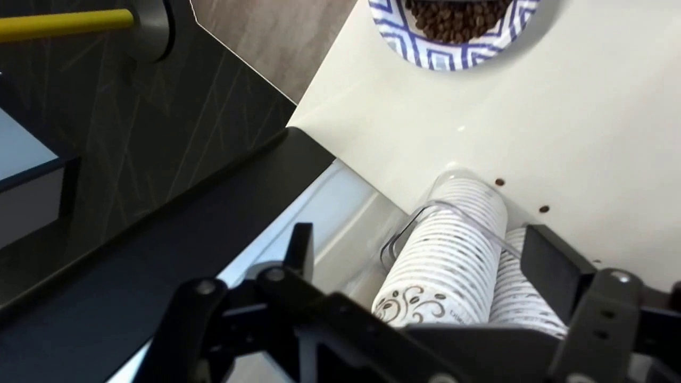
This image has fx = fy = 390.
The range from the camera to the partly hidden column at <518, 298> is 0.33 meters.
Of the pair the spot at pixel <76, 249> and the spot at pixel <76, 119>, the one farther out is the spot at pixel <76, 249>.
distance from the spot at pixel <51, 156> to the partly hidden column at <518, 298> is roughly 2.55 meters
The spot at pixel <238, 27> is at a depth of 1.45 meters.
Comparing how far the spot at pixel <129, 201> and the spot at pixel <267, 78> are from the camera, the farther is the spot at pixel <129, 201>.
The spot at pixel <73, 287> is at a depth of 0.26 meters.
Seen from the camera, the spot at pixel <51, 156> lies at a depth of 2.16 meters.
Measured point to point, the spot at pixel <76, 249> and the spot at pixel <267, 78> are 2.20 meters apart.
